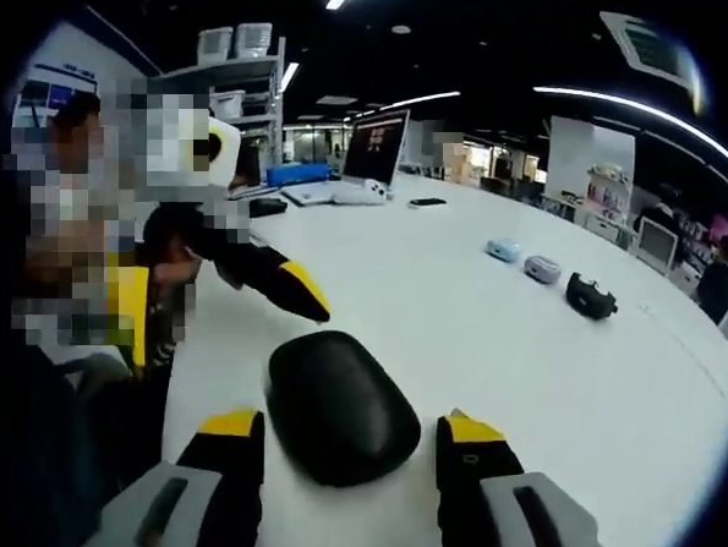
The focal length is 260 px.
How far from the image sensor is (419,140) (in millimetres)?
5274

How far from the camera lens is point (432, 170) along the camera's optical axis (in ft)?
17.665

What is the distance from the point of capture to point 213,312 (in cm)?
19.9

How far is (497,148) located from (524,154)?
64.6cm

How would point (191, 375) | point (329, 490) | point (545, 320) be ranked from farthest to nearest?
point (545, 320) → point (191, 375) → point (329, 490)

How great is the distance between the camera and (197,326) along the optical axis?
0.592 feet

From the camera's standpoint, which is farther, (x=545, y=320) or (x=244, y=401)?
(x=545, y=320)

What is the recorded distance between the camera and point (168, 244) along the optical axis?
140mm

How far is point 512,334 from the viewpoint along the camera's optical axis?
18.5 cm

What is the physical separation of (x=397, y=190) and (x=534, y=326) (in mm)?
740

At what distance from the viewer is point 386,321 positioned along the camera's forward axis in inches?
7.85

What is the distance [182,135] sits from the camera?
0.113 meters

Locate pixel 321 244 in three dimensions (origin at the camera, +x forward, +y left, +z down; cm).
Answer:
(35.2, 5.9, -4.1)

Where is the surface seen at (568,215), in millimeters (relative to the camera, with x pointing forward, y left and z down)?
(3132, -3286, -1006)

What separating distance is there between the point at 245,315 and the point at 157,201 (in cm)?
11.9

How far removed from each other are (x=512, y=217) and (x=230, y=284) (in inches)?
27.66

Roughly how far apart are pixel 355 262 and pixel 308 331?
5.13 inches

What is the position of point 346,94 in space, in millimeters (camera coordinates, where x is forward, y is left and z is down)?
(4893, 349, -4123)

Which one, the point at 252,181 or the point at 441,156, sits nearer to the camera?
the point at 252,181

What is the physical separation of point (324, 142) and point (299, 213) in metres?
5.910

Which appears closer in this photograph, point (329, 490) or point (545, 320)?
point (329, 490)

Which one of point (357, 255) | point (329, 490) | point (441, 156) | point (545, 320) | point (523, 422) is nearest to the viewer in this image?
point (329, 490)

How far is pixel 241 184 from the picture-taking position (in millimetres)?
1167
